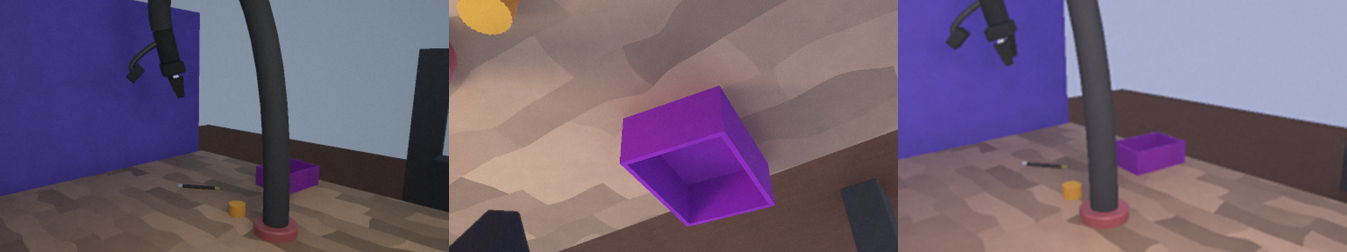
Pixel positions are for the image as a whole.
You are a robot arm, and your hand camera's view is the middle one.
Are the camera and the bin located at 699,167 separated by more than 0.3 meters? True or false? True.
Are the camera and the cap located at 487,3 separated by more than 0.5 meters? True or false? False.
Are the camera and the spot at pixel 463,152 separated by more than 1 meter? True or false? False.
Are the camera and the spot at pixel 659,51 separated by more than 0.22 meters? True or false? True.
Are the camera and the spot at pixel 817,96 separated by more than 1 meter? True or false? False.
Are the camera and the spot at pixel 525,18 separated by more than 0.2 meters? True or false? True.
